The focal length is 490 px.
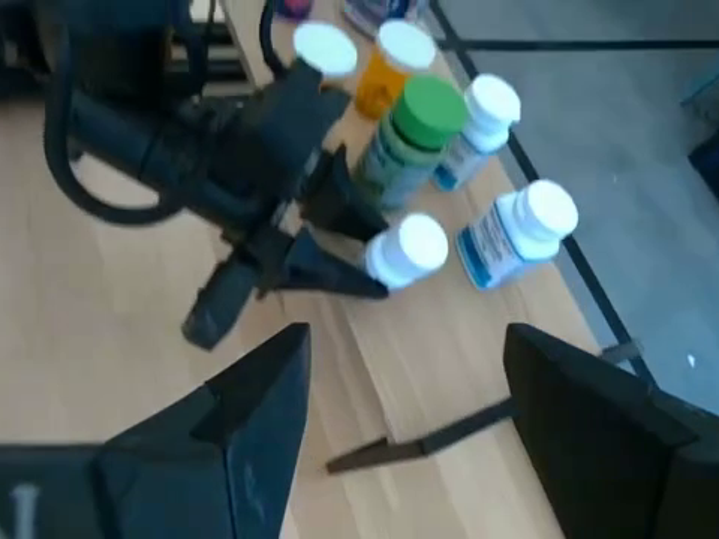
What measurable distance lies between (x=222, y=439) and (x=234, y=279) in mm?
178

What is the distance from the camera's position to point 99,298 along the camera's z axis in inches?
15.84

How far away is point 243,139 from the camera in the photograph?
0.763 ft

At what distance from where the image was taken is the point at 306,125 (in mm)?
233

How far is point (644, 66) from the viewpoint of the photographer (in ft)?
8.427

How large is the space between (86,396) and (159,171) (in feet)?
0.720

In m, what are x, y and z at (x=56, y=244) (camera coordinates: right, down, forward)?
(-0.260, -0.021, 0.408)

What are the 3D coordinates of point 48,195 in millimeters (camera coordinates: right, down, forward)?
(-277, -66, 423)

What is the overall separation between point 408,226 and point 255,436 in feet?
0.709

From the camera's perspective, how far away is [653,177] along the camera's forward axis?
2142 millimetres

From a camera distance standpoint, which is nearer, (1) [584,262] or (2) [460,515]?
(2) [460,515]

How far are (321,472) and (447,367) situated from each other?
0.532 feet

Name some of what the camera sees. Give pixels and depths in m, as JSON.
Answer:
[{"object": "green-capped bottle", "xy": [424, 111], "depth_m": 0.289}]

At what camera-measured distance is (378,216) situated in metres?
0.321

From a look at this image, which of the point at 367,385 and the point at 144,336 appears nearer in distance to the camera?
the point at 367,385

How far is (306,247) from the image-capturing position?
27.0cm

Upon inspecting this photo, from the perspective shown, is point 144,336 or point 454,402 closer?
point 454,402

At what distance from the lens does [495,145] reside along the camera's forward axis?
1.159 feet
